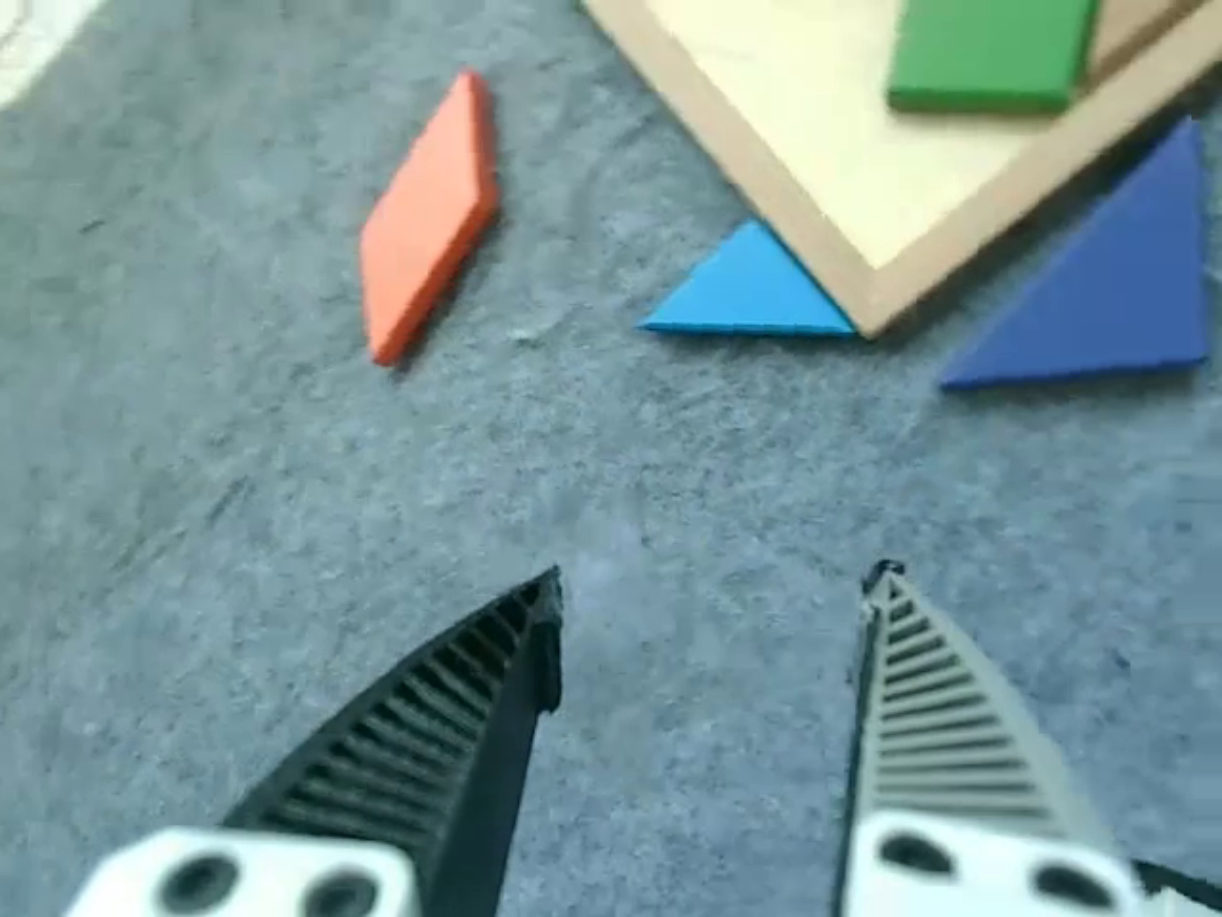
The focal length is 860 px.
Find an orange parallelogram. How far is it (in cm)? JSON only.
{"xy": [430, 214], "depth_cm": 22.1}
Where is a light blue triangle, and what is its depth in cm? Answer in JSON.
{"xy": [753, 293], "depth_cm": 19.2}
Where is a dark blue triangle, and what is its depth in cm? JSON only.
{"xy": [1110, 289], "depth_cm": 16.9}
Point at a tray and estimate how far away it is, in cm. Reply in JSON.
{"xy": [802, 75], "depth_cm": 19.6}
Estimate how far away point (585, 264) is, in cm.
21.5
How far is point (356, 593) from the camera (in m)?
0.235
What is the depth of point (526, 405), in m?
0.219
